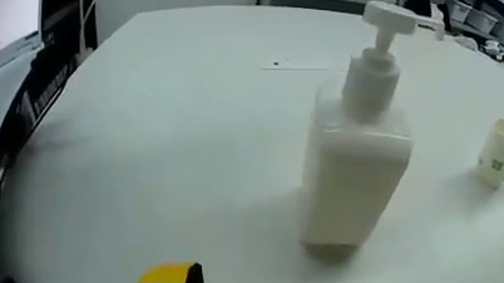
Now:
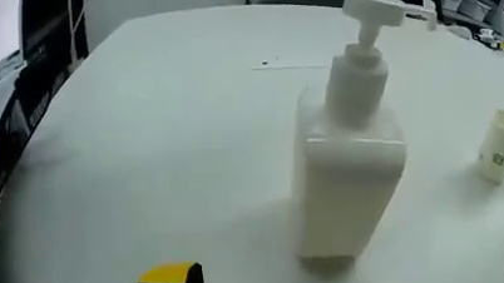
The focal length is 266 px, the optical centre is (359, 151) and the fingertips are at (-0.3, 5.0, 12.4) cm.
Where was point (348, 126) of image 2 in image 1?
[361, 120]
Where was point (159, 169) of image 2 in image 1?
[168, 159]
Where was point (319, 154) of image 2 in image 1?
[333, 144]
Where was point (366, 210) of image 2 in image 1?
[372, 200]
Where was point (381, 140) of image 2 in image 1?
[391, 135]
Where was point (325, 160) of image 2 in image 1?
[338, 150]
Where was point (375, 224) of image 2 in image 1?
[379, 214]
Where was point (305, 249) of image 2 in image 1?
[311, 236]
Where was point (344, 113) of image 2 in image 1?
[358, 108]
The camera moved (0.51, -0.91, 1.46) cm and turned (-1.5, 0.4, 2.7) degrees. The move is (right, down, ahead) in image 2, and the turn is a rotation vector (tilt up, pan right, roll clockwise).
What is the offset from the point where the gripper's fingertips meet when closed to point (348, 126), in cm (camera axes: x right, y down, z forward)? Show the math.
In image 1: (361, 120)
Lens distortion: small
With the camera's turn undone = (361, 120) rotated by (1.5, -0.4, -2.7) degrees = (358, 113)
Parallax in y = 113 - 126 = -13 px
Pixels from centre = 113 - 151 = -38 px
Depth = (focal length * move down - pixels from centre * move ahead) / parallax = (266 * (-0.91) - (-38) * 1.46) / (-13) = (-242.06 - (-55.48)) / (-13) = -186.58 / (-13) = 14.4 cm
Right of the camera = (x - centre x) * depth / focal length = (348 - 359) * 14.4 / 266 = -0.6 cm
Down from the camera = (y - centre y) * depth / focal length = (126 - 151) * 14.4 / 266 = -1.4 cm
From the fingertips = (right, down, depth) - fingertips = (-0.6, -1.4, 14.4) - (-0.3, 5.0, 12.4) = (-0.3, -6.4, 2.0) cm
Between the fingers? no
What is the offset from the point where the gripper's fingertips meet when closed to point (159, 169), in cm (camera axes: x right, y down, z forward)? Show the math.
In image 1: (168, 159)
Lens distortion: too large to triangulate
Estimated depth ≈ 24.3 cm
Right of the camera ≈ -23.0 cm
Down from the camera ≈ 2.1 cm
From the fingertips = (right, down, depth) - fingertips = (-23.0, 2.1, 24.3) - (-0.3, 5.0, 12.4) = (-22.7, -2.9, 11.9) cm
Between the fingers? no
